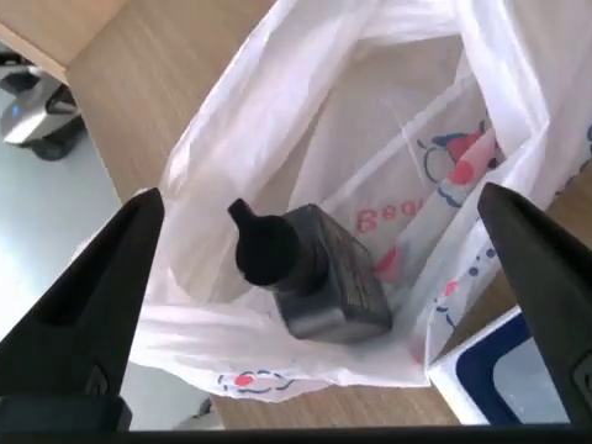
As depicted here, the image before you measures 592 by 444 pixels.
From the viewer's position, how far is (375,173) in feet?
0.964

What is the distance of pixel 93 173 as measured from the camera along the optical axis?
1.611m

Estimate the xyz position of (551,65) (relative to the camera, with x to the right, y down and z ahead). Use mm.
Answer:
(123, -75, 195)

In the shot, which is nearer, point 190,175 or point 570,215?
point 570,215

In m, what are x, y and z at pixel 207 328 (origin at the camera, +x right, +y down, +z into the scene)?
(-0.052, 0.063, 0.237)

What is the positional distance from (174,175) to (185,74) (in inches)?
6.90

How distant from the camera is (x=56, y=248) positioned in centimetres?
155.6

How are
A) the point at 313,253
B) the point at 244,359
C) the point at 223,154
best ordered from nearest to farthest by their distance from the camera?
1. the point at 313,253
2. the point at 244,359
3. the point at 223,154

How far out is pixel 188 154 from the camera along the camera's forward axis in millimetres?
297

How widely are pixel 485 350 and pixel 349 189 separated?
0.147m

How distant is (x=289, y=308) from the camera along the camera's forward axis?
7.48 inches

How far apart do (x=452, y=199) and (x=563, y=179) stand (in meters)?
0.060

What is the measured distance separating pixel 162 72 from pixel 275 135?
0.223 metres

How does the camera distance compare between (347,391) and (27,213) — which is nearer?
(347,391)

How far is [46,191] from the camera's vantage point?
5.545ft

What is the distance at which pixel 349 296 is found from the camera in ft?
0.628

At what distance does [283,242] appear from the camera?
16.6 cm

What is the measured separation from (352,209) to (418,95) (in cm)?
9.7

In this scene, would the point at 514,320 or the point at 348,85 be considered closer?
the point at 514,320

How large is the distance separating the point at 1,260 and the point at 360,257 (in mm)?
1910

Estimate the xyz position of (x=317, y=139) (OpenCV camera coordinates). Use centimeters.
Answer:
(1.6, -6.3, 31.2)

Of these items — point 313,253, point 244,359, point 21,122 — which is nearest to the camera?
point 313,253

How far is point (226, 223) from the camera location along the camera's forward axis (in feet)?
1.040
